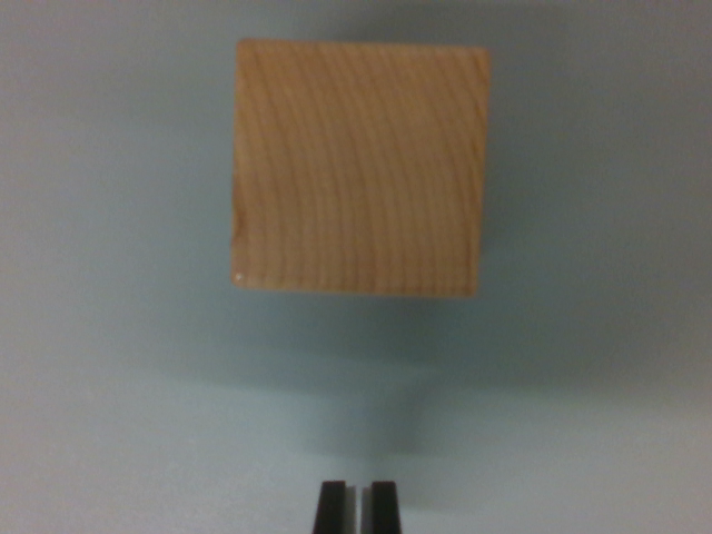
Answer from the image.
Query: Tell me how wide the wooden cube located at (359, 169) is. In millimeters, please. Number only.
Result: 44
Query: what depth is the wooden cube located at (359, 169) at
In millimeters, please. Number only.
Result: 119
